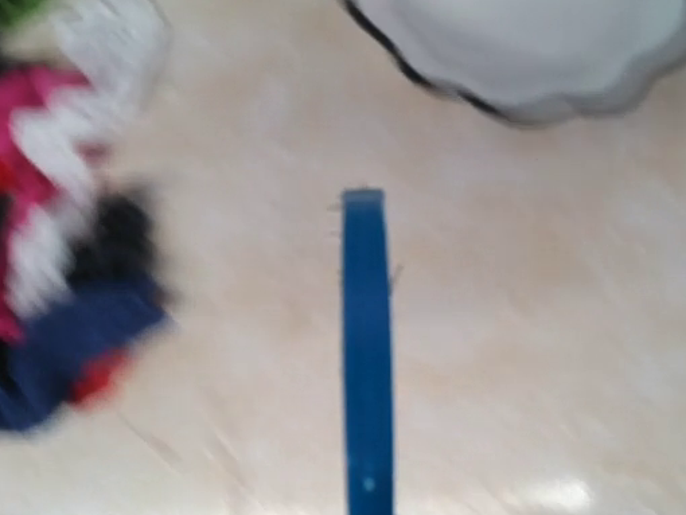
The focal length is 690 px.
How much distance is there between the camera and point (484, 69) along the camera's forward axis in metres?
0.270

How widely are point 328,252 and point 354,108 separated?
0.060m

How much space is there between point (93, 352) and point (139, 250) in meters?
0.047

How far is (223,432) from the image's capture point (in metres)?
0.287

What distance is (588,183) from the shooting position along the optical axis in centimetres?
27.0

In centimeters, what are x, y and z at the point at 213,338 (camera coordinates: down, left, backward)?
(3.4, 5.5, -28.7)

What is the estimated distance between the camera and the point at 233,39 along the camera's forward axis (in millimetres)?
283

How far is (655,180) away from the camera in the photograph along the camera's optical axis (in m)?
0.267

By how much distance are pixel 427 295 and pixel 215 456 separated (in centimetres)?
11.4

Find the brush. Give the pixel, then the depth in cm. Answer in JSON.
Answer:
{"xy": [367, 366], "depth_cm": 13.5}

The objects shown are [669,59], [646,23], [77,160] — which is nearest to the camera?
[646,23]

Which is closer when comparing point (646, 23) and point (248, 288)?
point (646, 23)

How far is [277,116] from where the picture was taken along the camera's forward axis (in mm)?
282

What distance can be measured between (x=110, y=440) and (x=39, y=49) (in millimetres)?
180

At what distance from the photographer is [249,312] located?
28.5 centimetres

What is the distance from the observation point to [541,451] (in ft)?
0.899

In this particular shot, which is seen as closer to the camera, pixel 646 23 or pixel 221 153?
pixel 646 23

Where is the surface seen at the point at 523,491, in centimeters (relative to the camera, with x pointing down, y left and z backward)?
(9.9, -7.6, -27.5)
